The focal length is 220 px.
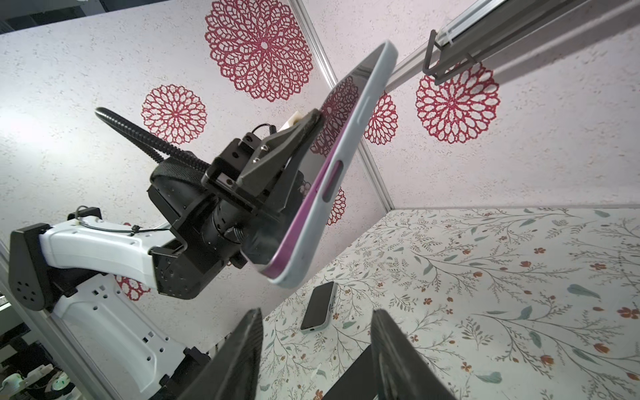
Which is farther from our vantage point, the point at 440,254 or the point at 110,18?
the point at 110,18

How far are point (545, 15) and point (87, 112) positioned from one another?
3.243 ft

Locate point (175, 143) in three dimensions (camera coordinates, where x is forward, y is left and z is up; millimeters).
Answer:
(672, 428, 144)

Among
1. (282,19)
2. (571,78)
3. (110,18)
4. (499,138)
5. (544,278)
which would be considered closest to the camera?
(544,278)

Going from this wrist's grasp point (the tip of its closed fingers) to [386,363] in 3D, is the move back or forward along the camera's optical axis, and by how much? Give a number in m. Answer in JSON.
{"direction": "back", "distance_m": 0.017}

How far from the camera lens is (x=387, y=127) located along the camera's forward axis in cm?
80.1

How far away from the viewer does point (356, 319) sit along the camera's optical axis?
1.590 feet

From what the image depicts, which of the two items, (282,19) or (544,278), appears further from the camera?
(282,19)

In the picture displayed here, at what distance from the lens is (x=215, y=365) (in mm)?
64

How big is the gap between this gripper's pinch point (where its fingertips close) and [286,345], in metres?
0.52

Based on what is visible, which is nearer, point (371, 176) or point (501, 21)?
point (501, 21)

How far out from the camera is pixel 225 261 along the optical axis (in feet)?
0.95

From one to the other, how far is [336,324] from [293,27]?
95.1cm

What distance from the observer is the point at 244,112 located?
760 mm

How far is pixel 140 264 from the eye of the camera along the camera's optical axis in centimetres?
30.2

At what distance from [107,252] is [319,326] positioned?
414 mm

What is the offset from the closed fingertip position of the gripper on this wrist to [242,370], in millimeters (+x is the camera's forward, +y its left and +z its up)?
(-22, 24, -3)

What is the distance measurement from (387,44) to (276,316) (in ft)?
2.26

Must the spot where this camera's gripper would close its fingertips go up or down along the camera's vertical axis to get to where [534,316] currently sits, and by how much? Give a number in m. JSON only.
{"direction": "down", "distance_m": 0.111}

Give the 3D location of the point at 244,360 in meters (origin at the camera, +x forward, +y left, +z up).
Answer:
(0.073, 0.024, -0.051)

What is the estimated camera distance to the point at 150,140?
20.9cm

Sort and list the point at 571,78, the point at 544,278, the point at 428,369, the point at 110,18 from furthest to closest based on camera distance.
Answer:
the point at 110,18, the point at 571,78, the point at 544,278, the point at 428,369

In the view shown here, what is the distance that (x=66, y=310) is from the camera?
0.35m

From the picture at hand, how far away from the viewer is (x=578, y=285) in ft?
1.05

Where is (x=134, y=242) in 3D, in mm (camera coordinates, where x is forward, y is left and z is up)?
(305, 251, -61)

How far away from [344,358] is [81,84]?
895 millimetres

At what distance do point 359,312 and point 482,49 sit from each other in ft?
1.81
